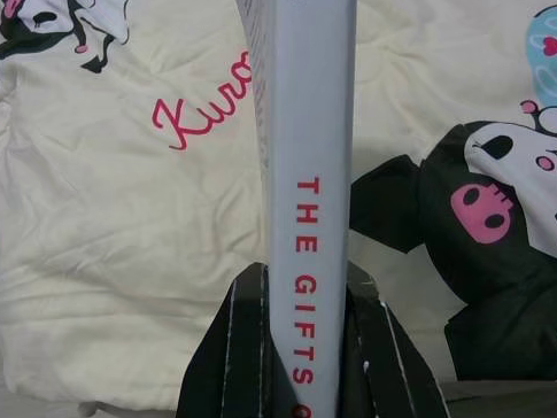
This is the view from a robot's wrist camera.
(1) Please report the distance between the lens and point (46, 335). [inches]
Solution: approx. 13.4 in
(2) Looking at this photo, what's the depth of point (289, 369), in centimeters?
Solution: approx. 7.4 cm
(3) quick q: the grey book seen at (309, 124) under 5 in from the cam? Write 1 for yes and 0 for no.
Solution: 1
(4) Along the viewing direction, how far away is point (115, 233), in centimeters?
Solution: approx. 32.0 cm
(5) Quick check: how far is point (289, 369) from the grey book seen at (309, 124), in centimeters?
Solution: approx. 3.8 cm
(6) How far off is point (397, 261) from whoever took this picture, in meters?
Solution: approx. 0.304 m
